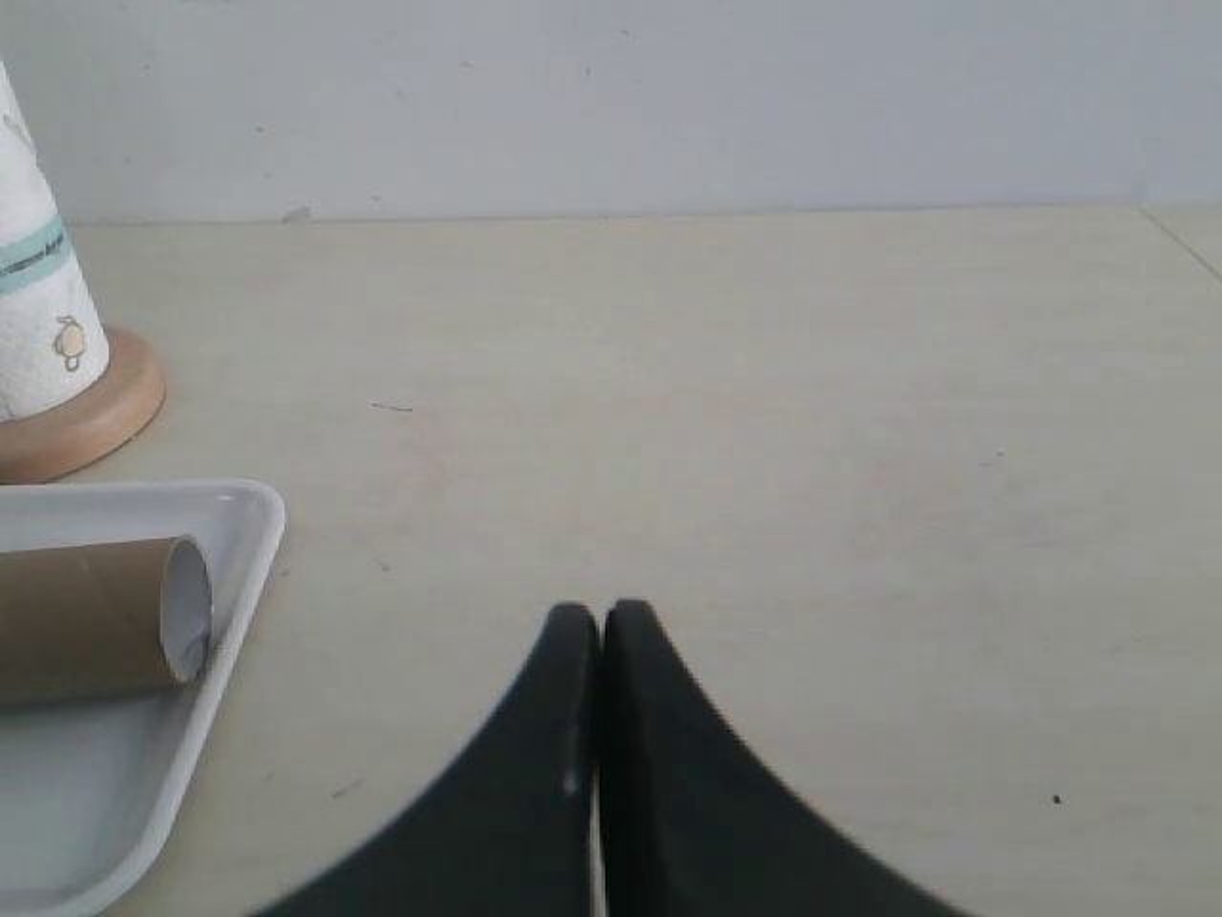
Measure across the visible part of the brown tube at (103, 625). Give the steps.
Real span ~ 5.0 cm
Edge pixels: (96, 544), (110, 695)
Span in the image = sqrt((110 - 96)**2 + (695 - 544)**2) = 152 px
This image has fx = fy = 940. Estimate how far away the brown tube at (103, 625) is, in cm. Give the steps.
Depth = focal length * real span / span in the image = 940 * 5.0 / 152 = 30.9 cm
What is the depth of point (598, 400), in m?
0.484
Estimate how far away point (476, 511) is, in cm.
41.5
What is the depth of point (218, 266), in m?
0.624
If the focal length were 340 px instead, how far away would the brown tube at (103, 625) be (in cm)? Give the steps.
Depth = focal length * real span / span in the image = 340 * 5.0 / 152 = 11.2 cm
